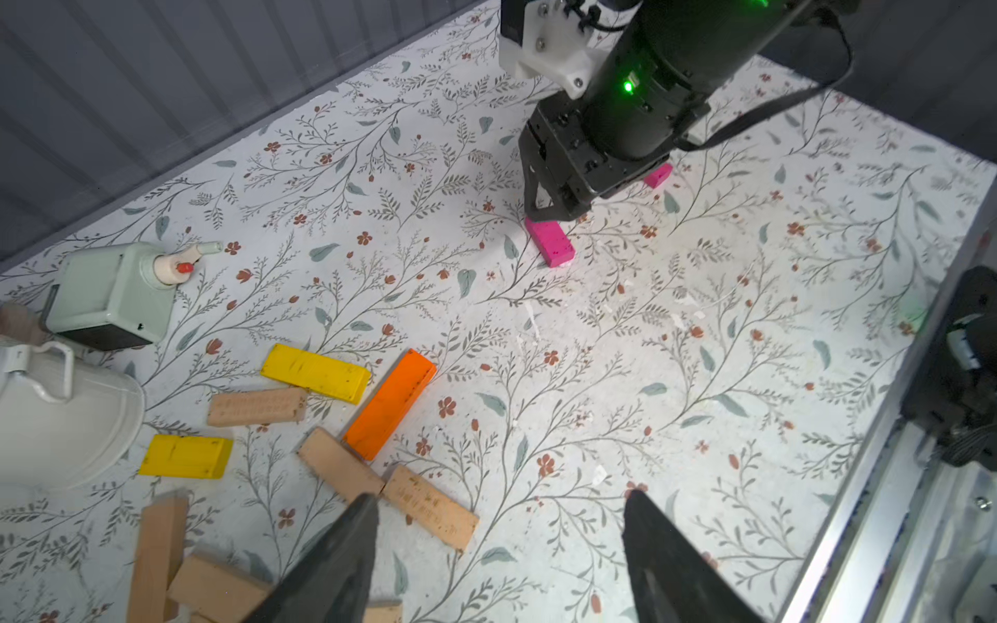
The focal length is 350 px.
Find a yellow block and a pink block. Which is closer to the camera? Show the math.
Yellow block: at (309, 370), depth: about 30.7 cm
Pink block: at (548, 236), depth: about 36.2 cm
Comparison: 30.7 < 36.2
Closer: yellow block
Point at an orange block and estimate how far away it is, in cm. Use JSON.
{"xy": [406, 381], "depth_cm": 30.3}
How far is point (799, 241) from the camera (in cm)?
37.7
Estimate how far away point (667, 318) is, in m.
0.34
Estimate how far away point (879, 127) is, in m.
0.45
